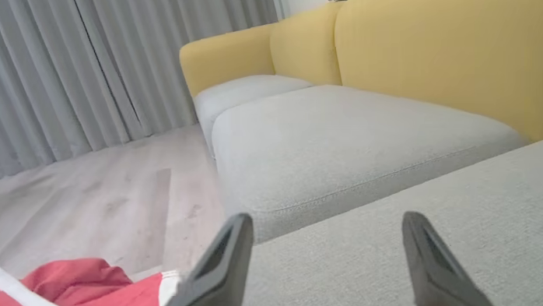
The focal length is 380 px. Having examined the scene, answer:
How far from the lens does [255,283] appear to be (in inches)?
13.37

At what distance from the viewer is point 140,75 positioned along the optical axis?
11.570 feet

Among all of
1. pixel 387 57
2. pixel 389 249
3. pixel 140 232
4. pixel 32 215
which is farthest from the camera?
pixel 32 215

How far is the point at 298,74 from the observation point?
221.6cm

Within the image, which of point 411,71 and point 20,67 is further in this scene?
point 20,67

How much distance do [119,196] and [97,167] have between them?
3.214 ft

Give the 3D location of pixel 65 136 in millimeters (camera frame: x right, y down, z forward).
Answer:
(-1725, -127, 3488)

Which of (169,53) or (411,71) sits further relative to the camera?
(169,53)

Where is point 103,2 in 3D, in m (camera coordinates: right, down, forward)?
(-1.328, -1.196, 3.368)

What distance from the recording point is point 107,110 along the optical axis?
3518 millimetres

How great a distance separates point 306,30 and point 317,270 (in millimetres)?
1732

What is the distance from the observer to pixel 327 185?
0.613 metres

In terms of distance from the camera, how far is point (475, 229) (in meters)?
0.311

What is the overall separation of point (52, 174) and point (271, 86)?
1986 millimetres

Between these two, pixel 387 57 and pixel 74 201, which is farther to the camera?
pixel 74 201

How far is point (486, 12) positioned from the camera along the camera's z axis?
0.771 metres

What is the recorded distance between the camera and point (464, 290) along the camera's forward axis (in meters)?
0.069

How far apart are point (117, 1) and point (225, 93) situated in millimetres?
1842

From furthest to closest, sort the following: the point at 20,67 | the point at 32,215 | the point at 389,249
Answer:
1. the point at 20,67
2. the point at 32,215
3. the point at 389,249

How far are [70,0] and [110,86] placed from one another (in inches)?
27.48

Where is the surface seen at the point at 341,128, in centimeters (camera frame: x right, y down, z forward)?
(14.9, -5.1, 80.7)

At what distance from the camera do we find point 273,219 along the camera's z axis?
594 millimetres

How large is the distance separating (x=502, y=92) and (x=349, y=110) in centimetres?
35.0
